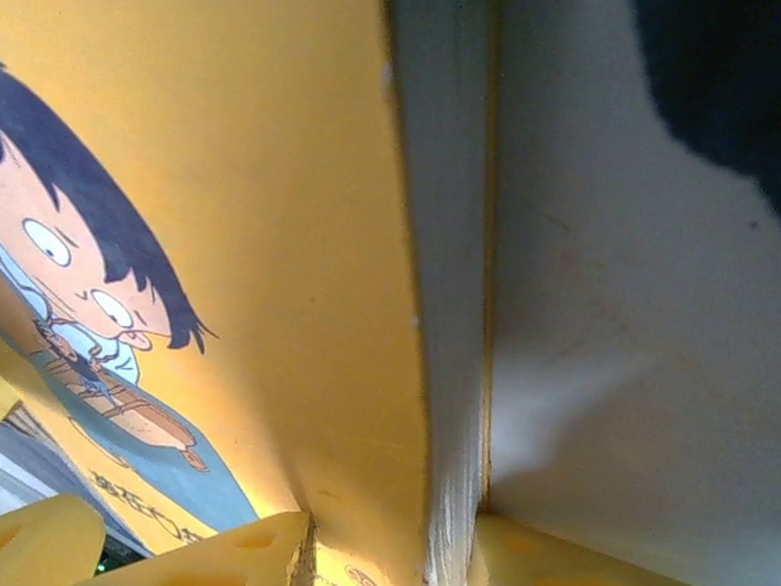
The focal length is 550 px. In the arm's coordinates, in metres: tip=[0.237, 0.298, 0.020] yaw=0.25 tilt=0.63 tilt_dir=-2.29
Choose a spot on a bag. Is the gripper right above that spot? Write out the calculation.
Bag: pixel (749, 99)
Going straight down, the gripper lands at: (388, 534)
Offset right in the picture ≈ 0.022 m
Offset up in the picture ≈ 0.076 m
Picture right, in the arm's axes = (cos(yaw), sin(yaw)) = (cos(0.25), sin(0.25)) = (0.969, 0.247)
Picture up, in the arm's axes = (-sin(yaw), cos(yaw)) = (-0.247, 0.969)
Move = offset right · picture right + offset up · picture up = 0.022 · (0.969, 0.247) + 0.076 · (-0.247, 0.969) = (0.003, 0.079) m
New position = tip + move = (0.237, 0.298) + (0.003, 0.079) = (0.240, 0.377) m
Distance to move = √(0.003² + 0.079²) = 0.079 m
Lined up (within 0.02 m)? 0.079 ≥ 0.02, so no
